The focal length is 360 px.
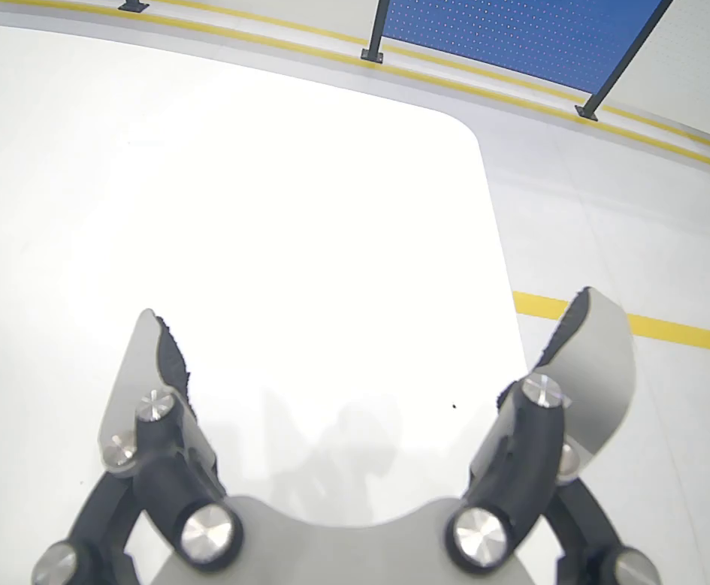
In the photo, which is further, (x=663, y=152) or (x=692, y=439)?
(x=663, y=152)

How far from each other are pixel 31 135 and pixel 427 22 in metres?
2.506

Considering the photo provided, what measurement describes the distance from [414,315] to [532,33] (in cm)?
261.2

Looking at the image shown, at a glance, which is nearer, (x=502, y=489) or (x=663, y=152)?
(x=502, y=489)

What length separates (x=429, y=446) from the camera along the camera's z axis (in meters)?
0.206

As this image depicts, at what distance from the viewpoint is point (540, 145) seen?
6.738 feet

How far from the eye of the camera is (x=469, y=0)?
2.012m

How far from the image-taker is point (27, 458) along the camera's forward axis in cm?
16.5

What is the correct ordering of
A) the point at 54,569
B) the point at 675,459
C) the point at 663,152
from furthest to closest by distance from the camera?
the point at 663,152
the point at 675,459
the point at 54,569

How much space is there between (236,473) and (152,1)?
121.24 inches

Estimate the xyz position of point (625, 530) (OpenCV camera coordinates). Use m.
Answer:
(0.751, 0.661, 0.953)

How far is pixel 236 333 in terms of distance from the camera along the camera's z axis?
0.225m

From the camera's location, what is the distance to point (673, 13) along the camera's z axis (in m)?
1.839

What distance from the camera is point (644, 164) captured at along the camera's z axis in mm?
2153

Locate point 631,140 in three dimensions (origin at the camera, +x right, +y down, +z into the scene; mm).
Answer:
(1824, -1004, 2325)

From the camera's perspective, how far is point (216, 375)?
8.20 inches

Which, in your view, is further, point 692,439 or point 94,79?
point 692,439

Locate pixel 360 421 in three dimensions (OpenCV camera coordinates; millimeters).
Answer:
(3, 75, 207)

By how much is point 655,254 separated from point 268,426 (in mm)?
2068

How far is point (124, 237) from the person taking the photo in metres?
0.250

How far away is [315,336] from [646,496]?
4.304 feet

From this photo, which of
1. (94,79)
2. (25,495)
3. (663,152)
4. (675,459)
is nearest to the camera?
(25,495)

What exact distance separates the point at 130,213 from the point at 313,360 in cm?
17.9
